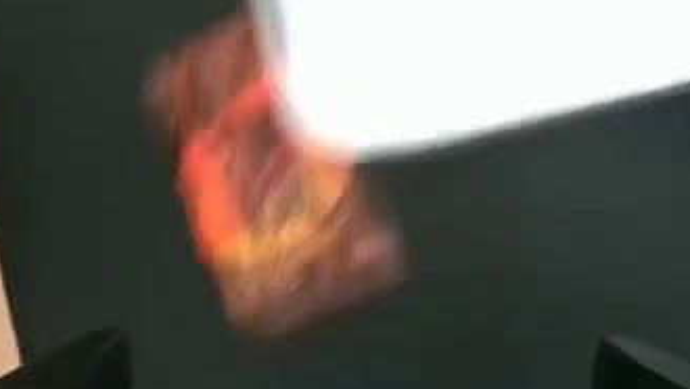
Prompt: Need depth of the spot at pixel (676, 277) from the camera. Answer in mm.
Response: 264 mm

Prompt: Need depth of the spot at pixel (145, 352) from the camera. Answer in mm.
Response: 301 mm

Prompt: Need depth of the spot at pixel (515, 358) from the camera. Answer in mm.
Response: 272 mm

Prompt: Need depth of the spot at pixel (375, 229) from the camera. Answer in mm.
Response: 285 mm

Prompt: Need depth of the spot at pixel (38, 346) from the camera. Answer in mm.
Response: 311 mm

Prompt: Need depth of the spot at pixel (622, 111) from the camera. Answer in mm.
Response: 272 mm

